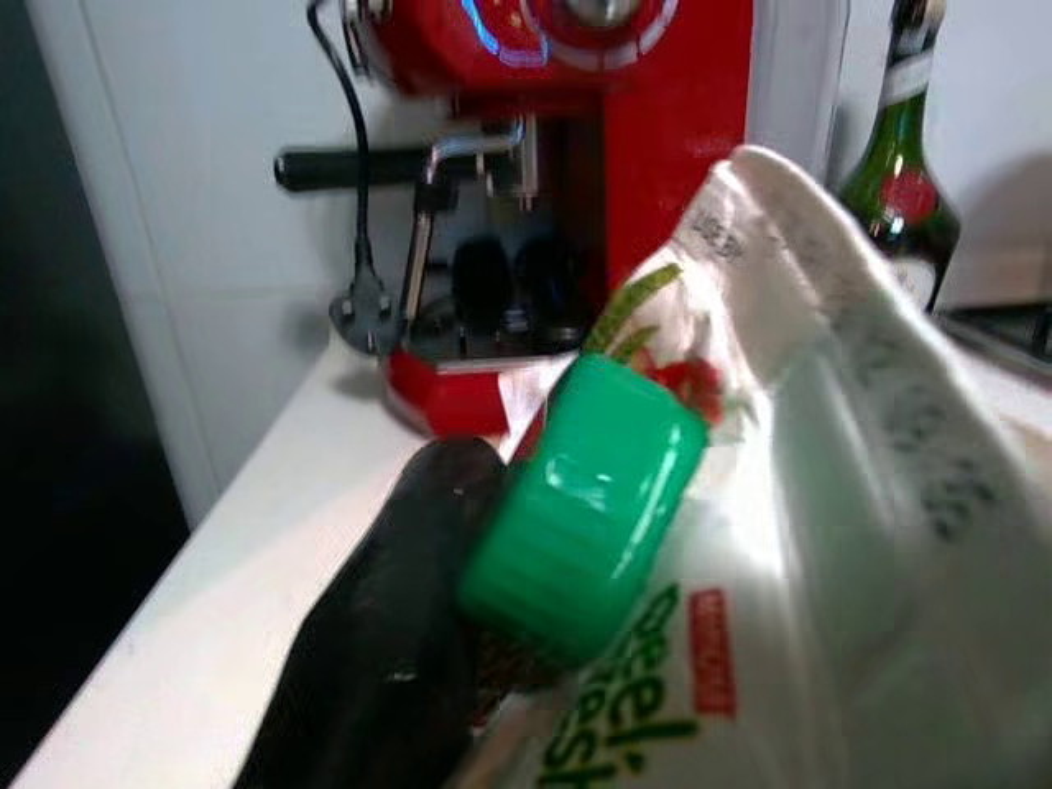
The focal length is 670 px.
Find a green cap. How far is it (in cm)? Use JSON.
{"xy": [584, 502], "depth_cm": 6.5}
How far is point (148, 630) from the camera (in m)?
0.250
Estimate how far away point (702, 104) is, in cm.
31.7
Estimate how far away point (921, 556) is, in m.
0.072
